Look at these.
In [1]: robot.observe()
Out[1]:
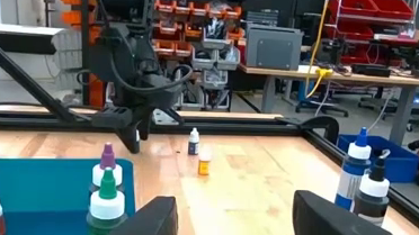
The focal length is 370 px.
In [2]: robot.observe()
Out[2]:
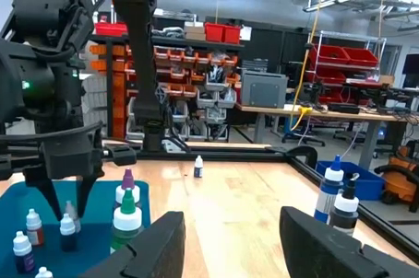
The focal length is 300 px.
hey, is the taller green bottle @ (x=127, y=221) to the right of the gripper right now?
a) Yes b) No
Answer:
b)
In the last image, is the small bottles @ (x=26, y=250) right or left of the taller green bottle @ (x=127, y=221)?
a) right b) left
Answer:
b)
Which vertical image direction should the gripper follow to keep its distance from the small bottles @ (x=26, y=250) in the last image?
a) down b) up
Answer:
b)
